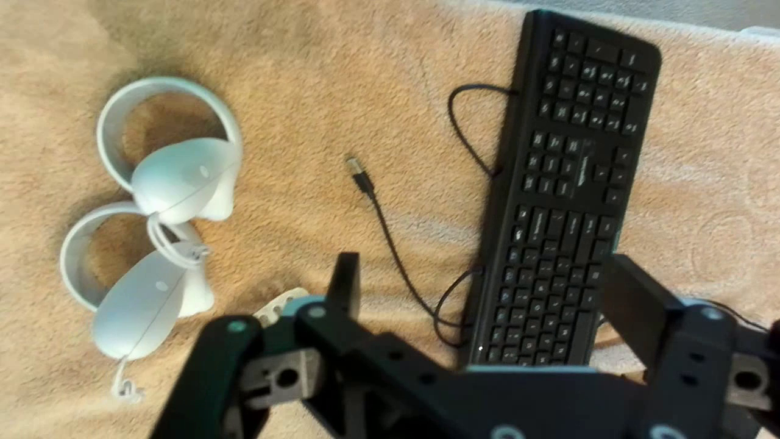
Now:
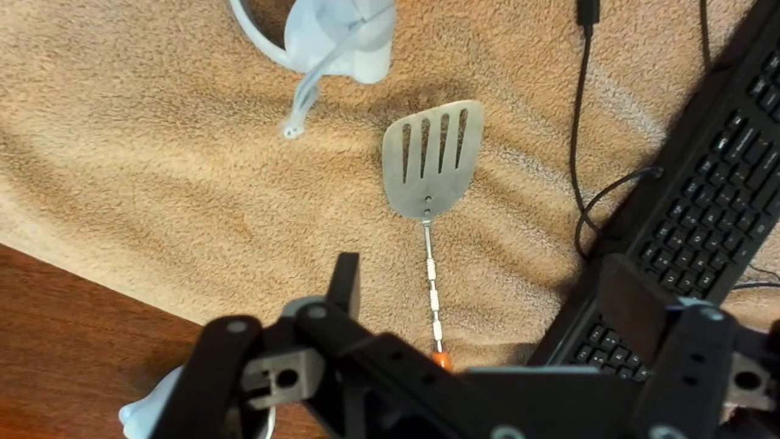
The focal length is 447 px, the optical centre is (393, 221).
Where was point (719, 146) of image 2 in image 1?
[517, 237]
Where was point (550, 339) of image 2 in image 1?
hidden
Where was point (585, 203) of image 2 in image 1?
[433, 310]
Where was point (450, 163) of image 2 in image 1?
hidden
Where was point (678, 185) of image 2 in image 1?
[498, 275]
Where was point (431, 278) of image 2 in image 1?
hidden
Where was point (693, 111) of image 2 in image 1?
[489, 213]
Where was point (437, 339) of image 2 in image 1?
out of view
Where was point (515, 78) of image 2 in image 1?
[331, 246]
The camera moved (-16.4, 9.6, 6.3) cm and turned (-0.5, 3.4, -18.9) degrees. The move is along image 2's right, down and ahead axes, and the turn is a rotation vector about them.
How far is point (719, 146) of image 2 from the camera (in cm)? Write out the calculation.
Match in image 1: (517, 237)
Lens distortion: small
Without the rotation = (517, 237) rotated by (0.5, -3.4, 18.9) degrees = (478, 267)
Shift in x = 478 - 719 = -241 px
Pixels from centre = 478 - 393 = 85 px
Depth = (focal length × move right - pixels from centre × move ahead) / shift = (447 × (-16.4) - 85 × 6.3) / (-241) = (-7330.8 - 535.5) / (-241) = -7866.3 / (-241) = 32.6 cm
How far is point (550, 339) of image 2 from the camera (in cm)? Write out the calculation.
Match in image 1: hidden, so can't triangulate
Estimated depth ≈ 37.1 cm
